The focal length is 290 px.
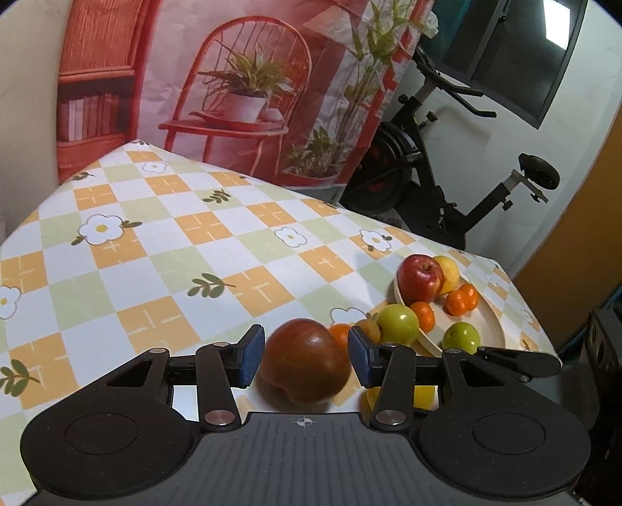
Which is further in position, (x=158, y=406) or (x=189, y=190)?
(x=189, y=190)

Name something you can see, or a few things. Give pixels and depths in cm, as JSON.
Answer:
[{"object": "exercise bike", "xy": [425, 201], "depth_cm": 125.3}, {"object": "plate", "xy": [486, 323], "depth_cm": 37.1}, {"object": "dark apple", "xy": [305, 366], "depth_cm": 18.0}]

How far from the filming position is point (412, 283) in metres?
0.316

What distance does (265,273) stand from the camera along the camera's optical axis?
1.017 ft

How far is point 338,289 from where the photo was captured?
33.3 centimetres

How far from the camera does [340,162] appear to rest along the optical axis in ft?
4.033

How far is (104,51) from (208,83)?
30.2 centimetres

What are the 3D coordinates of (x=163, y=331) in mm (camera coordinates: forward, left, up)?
(213, 115, -55)

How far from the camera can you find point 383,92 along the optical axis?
3.514ft

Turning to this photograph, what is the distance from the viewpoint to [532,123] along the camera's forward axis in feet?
3.242

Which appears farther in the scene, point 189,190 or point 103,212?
point 189,190

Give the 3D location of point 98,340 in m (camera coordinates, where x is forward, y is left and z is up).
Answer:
(0.179, 0.161, -0.060)

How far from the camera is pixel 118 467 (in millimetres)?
38

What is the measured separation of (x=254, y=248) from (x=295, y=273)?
5.6 cm

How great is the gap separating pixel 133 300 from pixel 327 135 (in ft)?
3.391

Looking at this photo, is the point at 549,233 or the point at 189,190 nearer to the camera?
the point at 189,190

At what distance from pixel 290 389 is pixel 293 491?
150mm

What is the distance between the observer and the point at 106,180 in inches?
12.80
